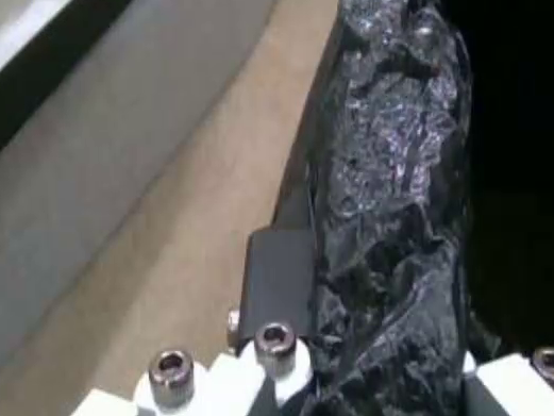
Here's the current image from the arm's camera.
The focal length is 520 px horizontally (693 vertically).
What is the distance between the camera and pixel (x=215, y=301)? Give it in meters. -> It's roughly 0.583 meters from the lens.
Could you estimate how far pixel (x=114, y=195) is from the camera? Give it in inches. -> Looks like 25.2 inches.
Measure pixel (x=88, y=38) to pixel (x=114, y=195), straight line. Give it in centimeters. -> ~15.5 centimeters
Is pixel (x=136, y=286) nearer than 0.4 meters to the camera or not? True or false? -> false
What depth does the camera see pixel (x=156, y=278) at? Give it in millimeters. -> Looks like 614 millimeters.
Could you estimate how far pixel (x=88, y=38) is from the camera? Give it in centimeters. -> It's roughly 53.9 centimeters from the lens.
